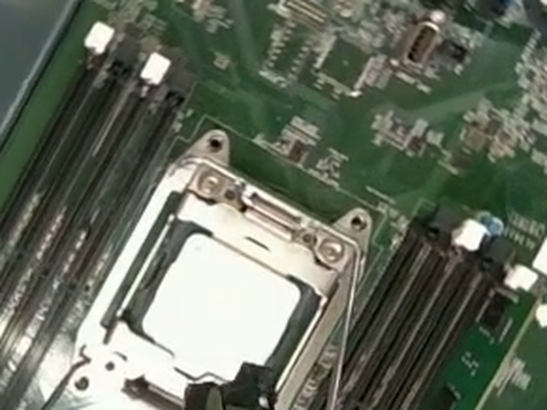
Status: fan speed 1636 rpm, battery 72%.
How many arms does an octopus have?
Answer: An octopus has eight arms.
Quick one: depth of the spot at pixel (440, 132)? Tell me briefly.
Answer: Roughly 0.266 meters.
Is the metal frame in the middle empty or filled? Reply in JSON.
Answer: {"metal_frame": "filled"}
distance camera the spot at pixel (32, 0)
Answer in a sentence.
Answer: It's roughly 0.195 meters from the lens.
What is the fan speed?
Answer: 1636 rpm
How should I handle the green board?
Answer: Hold it by its edges and ground yourself first to avoid static damage.
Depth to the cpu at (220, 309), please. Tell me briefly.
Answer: 0.256 meters.
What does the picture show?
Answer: A close-up of a green circuit board with a shiny square chip in a metal frame, long dark slots on both sides, and dark gripper tips at the bottom edge.
